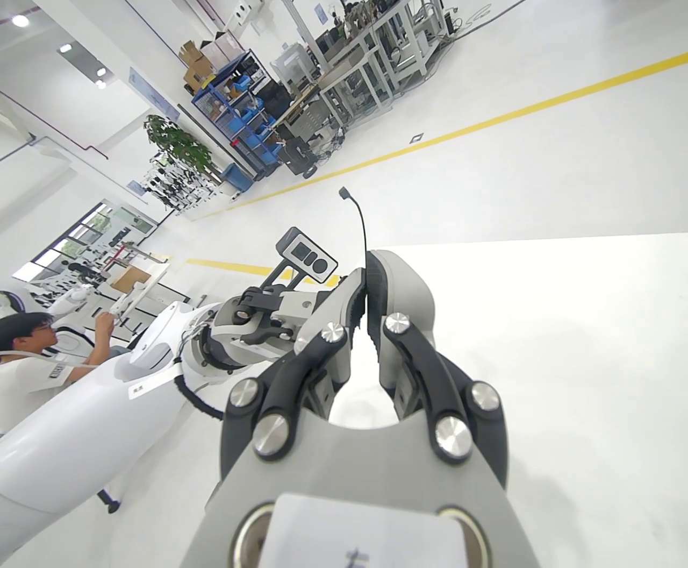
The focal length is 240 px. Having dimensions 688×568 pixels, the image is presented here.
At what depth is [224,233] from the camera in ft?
13.486

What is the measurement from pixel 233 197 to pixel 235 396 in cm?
619.0

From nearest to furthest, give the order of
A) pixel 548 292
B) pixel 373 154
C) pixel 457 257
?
1. pixel 548 292
2. pixel 457 257
3. pixel 373 154

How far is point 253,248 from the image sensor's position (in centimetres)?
301.8

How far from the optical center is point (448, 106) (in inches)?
94.81

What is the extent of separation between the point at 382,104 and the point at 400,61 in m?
0.527

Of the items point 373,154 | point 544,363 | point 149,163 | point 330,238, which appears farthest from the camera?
point 149,163

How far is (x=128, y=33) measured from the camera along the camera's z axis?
3632 mm

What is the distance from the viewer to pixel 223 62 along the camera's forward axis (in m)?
3.953

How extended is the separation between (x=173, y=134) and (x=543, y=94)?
563.5 centimetres

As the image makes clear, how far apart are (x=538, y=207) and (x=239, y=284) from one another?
2.733 metres

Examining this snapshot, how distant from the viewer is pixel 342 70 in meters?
3.178

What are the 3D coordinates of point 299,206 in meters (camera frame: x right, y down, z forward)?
(-0.830, -0.745, 3.025)

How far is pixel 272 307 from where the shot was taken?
0.560 feet

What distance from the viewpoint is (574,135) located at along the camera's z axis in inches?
53.87

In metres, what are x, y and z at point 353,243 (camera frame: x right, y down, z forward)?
(-0.089, -0.172, 1.905)

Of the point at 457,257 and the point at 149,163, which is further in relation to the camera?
the point at 149,163

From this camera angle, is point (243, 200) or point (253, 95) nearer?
point (253, 95)

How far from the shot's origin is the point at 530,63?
2.028 metres

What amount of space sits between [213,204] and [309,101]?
3632 mm

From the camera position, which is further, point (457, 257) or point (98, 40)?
point (98, 40)

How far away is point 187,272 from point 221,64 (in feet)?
11.390

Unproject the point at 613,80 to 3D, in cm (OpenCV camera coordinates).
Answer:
(149.8, -111.8, 143.6)
